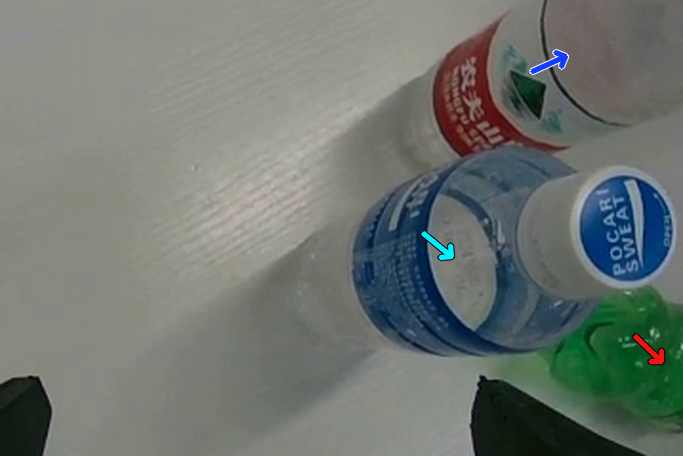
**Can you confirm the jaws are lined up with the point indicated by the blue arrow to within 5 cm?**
No

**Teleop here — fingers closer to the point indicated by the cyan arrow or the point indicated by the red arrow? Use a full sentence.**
Between the point indicated by the cyan arrow and the point indicated by the red arrow, the closer to the fingers is the point indicated by the cyan arrow.

